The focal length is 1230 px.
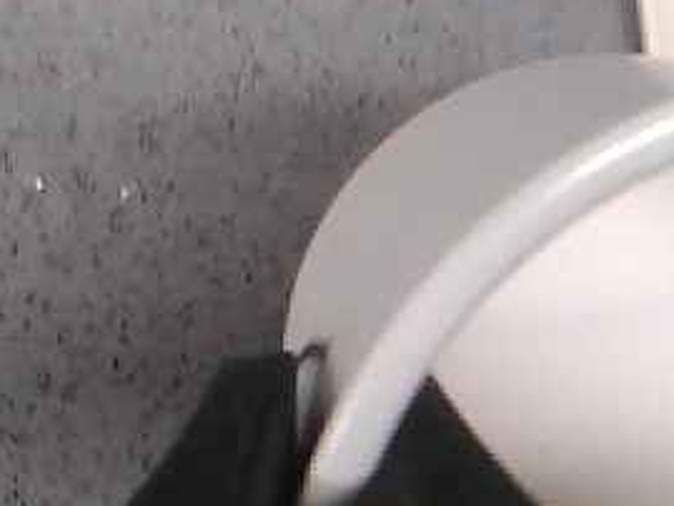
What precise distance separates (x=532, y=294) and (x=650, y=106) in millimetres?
85

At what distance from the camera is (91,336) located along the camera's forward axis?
0.316 m

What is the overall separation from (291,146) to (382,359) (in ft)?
0.775

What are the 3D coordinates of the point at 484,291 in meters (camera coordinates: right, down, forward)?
(0.012, 0.003, 0.098)

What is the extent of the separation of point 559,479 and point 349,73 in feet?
0.569

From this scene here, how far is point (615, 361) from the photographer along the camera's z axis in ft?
0.606

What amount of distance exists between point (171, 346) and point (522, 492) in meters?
0.231

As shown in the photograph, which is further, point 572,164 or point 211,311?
point 211,311

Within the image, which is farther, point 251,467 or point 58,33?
point 58,33

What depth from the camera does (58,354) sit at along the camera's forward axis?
12.40 inches

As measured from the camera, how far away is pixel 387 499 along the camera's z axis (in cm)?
9.7

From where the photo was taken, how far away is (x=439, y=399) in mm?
112

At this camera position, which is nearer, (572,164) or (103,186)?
(572,164)

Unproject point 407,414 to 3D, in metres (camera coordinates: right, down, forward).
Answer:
(0.006, 0.014, 0.108)

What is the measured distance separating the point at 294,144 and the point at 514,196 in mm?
236

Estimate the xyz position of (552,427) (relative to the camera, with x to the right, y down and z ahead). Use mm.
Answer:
(32, 26, 186)

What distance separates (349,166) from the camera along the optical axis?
331 millimetres

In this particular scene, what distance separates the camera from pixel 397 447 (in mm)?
102

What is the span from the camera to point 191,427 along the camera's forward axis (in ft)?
0.350

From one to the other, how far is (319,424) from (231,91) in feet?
0.770

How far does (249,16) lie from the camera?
0.337m
